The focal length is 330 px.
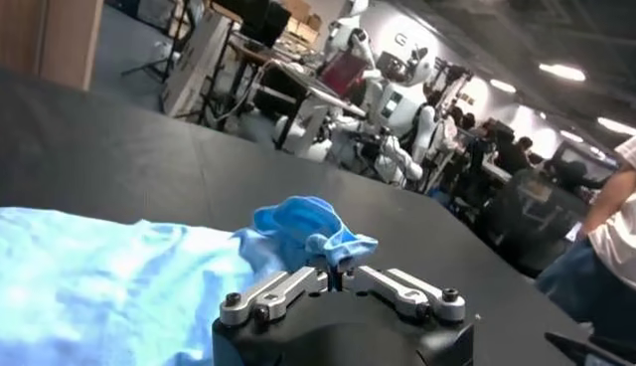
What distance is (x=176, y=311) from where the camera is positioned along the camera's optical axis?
239 millimetres

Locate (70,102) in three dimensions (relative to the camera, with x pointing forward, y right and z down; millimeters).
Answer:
(421, -324, -106)

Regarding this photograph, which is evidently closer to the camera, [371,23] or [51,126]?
[51,126]

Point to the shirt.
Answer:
(317, 231)

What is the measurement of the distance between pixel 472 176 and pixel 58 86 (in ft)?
9.468

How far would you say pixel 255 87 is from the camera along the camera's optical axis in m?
3.888

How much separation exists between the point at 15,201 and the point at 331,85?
5.665 feet

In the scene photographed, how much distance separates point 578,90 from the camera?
5041 mm

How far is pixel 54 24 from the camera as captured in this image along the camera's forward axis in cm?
135.0

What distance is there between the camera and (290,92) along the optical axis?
3.862 meters

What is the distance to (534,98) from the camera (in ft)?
18.421

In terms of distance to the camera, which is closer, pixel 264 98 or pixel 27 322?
pixel 27 322

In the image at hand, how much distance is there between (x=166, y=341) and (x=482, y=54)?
23.383ft

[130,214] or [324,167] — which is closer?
[130,214]

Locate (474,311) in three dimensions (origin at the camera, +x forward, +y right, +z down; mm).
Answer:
(463, 223, 182)

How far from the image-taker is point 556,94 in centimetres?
532.5

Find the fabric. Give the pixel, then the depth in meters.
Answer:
(109, 287), 0.230 meters

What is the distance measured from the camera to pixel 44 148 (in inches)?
12.89

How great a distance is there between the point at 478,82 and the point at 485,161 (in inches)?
143.39
